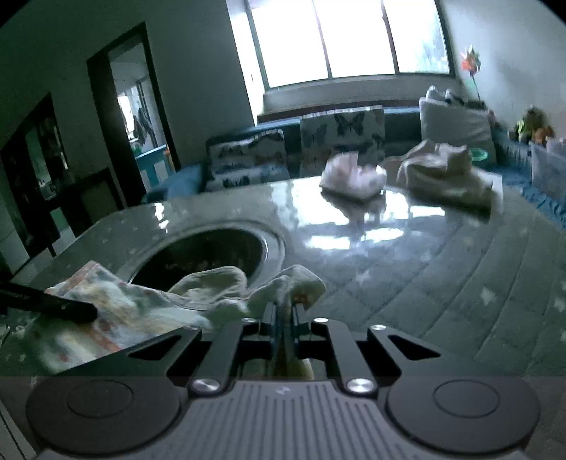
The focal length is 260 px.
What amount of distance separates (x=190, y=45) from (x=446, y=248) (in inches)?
93.32

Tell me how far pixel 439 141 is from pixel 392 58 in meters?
1.308

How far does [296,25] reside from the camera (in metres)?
2.024

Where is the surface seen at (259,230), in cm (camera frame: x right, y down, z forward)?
(-3.9, -2.4, 44.5)

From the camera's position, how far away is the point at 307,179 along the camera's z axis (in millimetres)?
625

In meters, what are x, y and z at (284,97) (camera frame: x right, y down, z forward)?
(0.018, -1.468, 2.330)

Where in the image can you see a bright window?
(340, 39)

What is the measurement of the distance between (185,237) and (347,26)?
2787 mm

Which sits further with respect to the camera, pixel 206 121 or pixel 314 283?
pixel 206 121

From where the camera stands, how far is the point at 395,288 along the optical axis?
26.0 centimetres

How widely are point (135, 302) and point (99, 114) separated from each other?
296.7 centimetres

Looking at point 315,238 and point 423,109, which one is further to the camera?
point 423,109

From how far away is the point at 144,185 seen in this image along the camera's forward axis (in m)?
2.767

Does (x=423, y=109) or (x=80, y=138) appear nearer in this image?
(x=423, y=109)

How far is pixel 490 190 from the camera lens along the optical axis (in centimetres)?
34.4

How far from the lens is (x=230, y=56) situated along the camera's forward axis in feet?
5.536

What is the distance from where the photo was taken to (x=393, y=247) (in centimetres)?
32.2

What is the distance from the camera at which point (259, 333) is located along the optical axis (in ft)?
0.311
